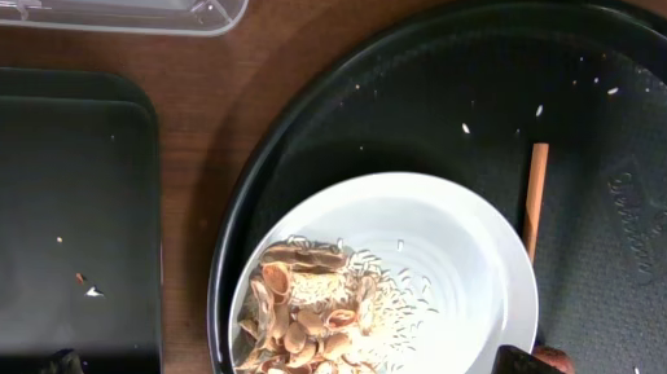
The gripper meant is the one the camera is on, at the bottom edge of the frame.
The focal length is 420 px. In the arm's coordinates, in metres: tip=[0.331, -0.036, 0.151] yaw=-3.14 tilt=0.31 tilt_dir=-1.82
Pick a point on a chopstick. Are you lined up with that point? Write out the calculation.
Chopstick: at (542, 148)
Spot straight below the gripper: (269, 243)
Offset right in the picture: about 0.166 m
Offset up in the picture: about 0.056 m
Picture right, in the arm's axes = (cos(yaw), sin(yaw)) = (cos(-3.14), sin(-3.14)) = (-1.000, -0.002)
Picture up, in the arm's axes = (-sin(yaw), cos(yaw)) = (0.002, -1.000)
Move = offset right * picture right + offset up * picture up = 0.166 * (-1.000, -0.002) + 0.056 * (0.002, -1.000) = (-0.166, -0.056) m
Goal = tip + move = (0.331, -0.036) + (-0.166, -0.056) = (0.165, -0.092) m
Distance to move = sqrt((-0.166)^2 + (-0.056)^2) = 0.175 m
Lined up (within 0.02 m)? 0.175 >= 0.02, so no
